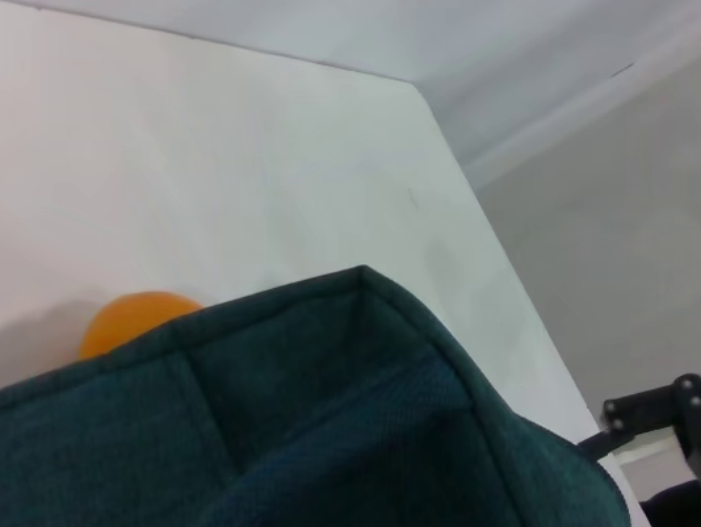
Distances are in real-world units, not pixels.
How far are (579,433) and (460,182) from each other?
0.292 metres

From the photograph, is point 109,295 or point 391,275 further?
point 391,275

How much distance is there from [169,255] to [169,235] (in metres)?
0.014

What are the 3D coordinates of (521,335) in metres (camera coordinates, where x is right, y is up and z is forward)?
(0.177, -0.075, 0.821)

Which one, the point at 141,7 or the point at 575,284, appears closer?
the point at 141,7

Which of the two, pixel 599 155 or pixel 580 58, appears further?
pixel 599 155

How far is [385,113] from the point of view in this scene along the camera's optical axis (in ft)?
2.587

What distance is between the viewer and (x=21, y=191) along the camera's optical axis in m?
0.399

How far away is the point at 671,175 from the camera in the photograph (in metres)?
1.419

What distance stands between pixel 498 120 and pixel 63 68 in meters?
0.793

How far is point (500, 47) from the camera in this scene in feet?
2.830

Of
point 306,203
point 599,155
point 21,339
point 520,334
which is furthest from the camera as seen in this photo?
point 599,155

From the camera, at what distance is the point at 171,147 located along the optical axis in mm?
507

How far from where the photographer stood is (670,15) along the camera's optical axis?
3.316 feet

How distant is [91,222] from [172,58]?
0.571ft

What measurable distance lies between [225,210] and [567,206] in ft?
3.618

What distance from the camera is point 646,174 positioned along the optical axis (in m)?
1.433

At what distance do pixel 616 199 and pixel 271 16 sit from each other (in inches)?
40.72

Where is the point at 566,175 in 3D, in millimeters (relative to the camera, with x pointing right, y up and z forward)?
(403, 165, 1489)

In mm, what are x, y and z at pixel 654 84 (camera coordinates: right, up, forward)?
(524, 309, 1380)

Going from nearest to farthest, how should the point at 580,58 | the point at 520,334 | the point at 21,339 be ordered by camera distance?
1. the point at 21,339
2. the point at 520,334
3. the point at 580,58

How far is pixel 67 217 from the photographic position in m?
0.414

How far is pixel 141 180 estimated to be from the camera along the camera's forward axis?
47.1 centimetres
